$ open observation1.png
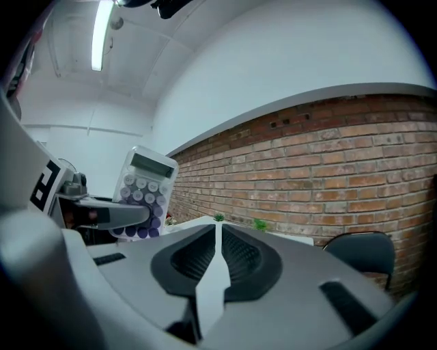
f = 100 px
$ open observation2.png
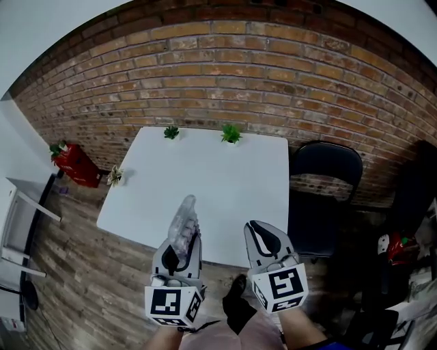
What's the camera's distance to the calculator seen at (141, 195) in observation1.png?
around 13.4 cm
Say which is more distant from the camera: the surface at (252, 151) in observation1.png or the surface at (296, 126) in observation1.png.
the surface at (252, 151) in observation1.png
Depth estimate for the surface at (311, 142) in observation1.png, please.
around 39.3 cm
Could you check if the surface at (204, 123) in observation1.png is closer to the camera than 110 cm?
yes
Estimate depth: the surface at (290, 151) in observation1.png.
around 46.5 cm
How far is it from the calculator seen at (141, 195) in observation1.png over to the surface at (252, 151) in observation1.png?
around 60.6 cm
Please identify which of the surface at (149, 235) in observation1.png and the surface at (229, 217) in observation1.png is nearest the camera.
the surface at (149, 235) in observation1.png
